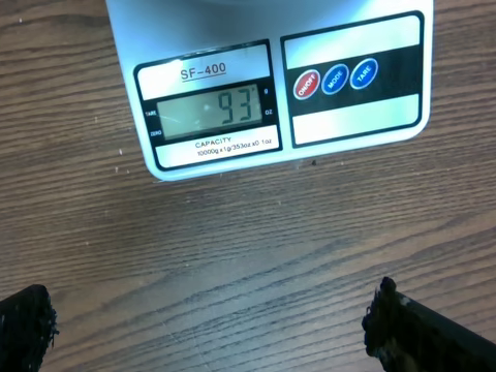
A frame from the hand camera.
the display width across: 1.8 cm
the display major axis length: 5.2 cm
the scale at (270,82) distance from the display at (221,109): 2.8 cm
